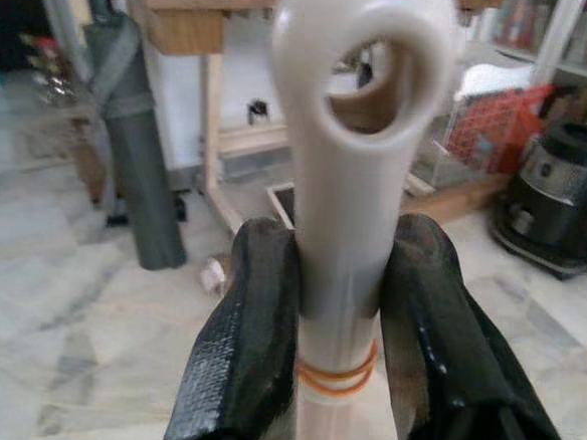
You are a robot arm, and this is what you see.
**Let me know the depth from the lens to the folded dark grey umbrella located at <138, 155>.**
37 inches.

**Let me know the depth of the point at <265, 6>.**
32 inches.

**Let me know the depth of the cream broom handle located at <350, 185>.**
3 inches.

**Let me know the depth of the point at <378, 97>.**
3 inches.

